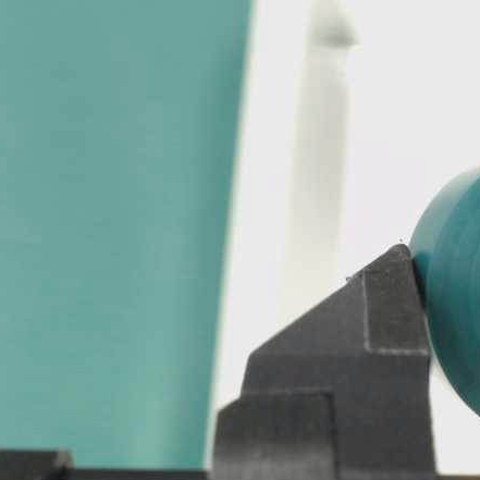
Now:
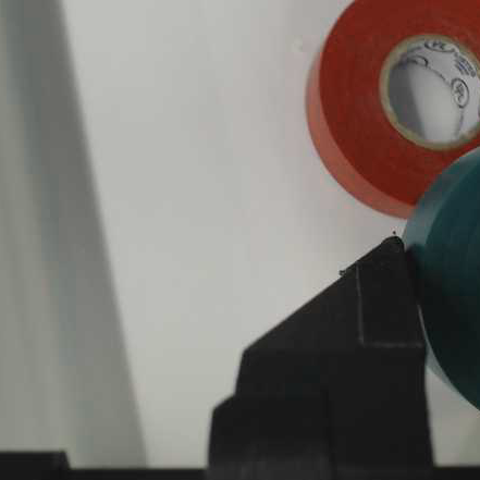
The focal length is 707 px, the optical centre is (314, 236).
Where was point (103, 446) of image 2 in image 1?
out of view
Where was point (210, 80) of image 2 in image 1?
hidden
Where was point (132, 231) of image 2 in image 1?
out of view
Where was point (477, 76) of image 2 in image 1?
out of view
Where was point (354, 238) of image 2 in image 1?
out of view
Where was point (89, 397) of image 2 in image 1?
out of view
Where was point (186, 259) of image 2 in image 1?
out of view
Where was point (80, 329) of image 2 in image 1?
out of view
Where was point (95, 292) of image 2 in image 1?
out of view
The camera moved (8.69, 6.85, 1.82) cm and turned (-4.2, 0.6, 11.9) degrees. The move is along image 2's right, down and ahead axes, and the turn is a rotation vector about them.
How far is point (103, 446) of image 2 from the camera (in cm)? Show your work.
Match in image 1: out of view, so can't triangulate
Estimated depth ~ 20.3 cm
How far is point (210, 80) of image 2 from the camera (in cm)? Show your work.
Match in image 1: hidden, so can't triangulate
Estimated depth ~ 22.7 cm
